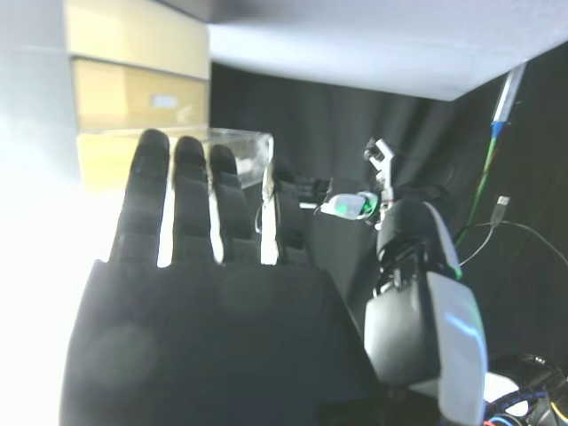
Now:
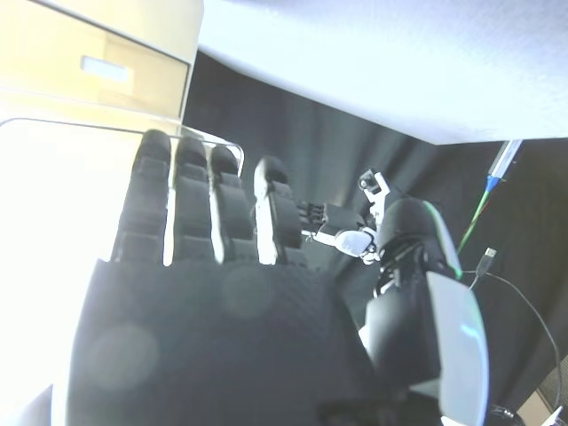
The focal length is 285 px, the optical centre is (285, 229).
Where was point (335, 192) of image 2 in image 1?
[354, 163]
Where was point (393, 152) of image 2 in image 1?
[408, 115]
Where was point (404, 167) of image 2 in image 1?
[422, 130]
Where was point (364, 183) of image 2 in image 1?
[368, 152]
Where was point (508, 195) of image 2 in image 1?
[544, 140]
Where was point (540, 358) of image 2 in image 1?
out of view
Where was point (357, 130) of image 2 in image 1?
[368, 101]
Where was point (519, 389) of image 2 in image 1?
out of view
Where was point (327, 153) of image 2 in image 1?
[343, 130]
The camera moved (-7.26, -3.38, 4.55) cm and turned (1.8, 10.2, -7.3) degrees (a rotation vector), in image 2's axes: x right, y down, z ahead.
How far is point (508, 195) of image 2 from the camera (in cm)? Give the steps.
Same point in image 1: (544, 140)
Lens distortion: too large to triangulate
Depth ≈ 82.8 cm
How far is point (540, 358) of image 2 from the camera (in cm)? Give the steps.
Same point in image 1: out of view, so can't triangulate
Depth ≈ 92.3 cm
